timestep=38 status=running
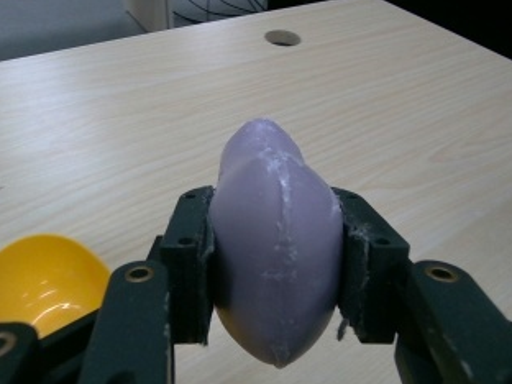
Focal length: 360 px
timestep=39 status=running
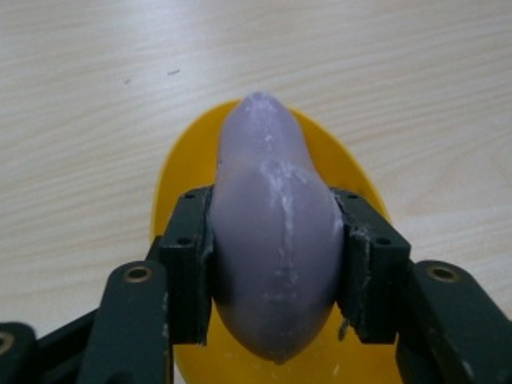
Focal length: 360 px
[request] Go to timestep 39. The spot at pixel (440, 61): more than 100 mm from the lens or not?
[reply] Yes
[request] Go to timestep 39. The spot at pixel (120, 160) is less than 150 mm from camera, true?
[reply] No
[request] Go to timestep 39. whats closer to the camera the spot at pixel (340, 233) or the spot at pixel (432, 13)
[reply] Of the spot at pixel (340, 233) and the spot at pixel (432, 13), the lower depth value goes to the spot at pixel (340, 233).
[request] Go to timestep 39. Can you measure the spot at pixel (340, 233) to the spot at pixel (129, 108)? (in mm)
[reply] A straight line from the spot at pixel (340, 233) to the spot at pixel (129, 108) would be 191 mm long.
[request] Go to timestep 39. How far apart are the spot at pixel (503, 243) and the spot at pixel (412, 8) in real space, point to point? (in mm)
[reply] The distance separating the spot at pixel (503, 243) and the spot at pixel (412, 8) is roughly 216 mm.
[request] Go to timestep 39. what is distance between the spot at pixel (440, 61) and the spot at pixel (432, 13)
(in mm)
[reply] In the real scene, the spot at pixel (440, 61) and the spot at pixel (432, 13) are separated by 65 mm, point to point.
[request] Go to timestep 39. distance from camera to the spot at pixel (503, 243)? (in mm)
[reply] Measured from the camera, the spot at pixel (503, 243) is 174 mm away.
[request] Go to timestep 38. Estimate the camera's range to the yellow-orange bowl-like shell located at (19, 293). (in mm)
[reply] The distance from the camera to the yellow-orange bowl-like shell located at (19, 293) is 168 mm.
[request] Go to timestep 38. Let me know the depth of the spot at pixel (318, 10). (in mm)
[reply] The spot at pixel (318, 10) has a depth from the camera of 583 mm.
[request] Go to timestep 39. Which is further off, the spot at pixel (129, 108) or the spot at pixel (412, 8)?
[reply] In terms of distance to the camera, between the spot at pixel (129, 108) and the spot at pixel (412, 8) the larger belongs to the spot at pixel (412, 8).
